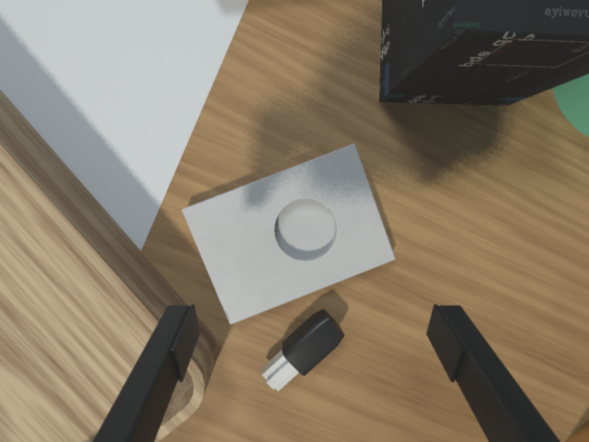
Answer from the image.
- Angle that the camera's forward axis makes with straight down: 6 degrees
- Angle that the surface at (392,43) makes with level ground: 90 degrees
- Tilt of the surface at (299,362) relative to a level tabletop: 1 degree
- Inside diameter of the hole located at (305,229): 0.030 meters
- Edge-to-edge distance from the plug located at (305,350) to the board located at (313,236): 0.011 meters
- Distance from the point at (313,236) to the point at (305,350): 0.054 meters
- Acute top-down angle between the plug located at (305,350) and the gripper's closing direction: 42 degrees
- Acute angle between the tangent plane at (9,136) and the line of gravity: 0 degrees
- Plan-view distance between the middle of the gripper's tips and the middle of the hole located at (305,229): 0.022 meters
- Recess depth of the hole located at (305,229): 0.005 meters
